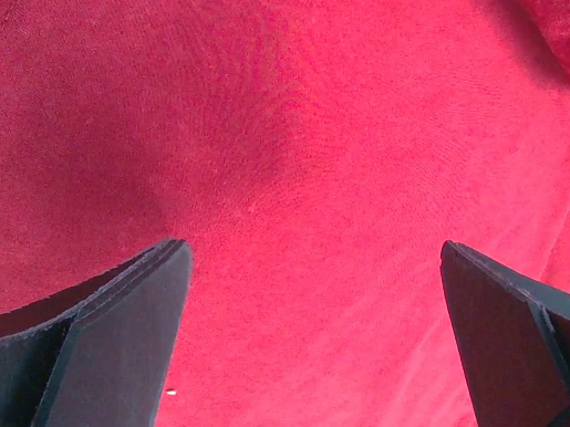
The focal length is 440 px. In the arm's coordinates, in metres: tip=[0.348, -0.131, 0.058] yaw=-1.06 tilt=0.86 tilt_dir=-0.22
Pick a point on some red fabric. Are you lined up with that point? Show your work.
Red fabric: pixel (317, 105)
Spot straight below the gripper: (253, 218)
Gap right in the image ≈ 0.032 m
Gap up in the image ≈ 0.045 m
Image right, in the arm's axes = (cos(yaw), sin(yaw)) = (cos(-1.06), sin(-1.06)) = (0.489, -0.872)
Image up, in the arm's axes = (-sin(yaw), cos(yaw)) = (0.872, 0.489)
Move = gap right × image right + gap up × image up = 0.032 × (0.489, -0.872) + 0.045 × (0.872, 0.489) = (0.055, -0.006) m
Goal = tip + move = (0.348, -0.131) + (0.055, -0.006) = (0.403, -0.137) m
Length of the move = √(0.055² + (-0.006)²) = 0.055 m
Lined up (within 0.02 m)? 0.055 ≥ 0.02, so no
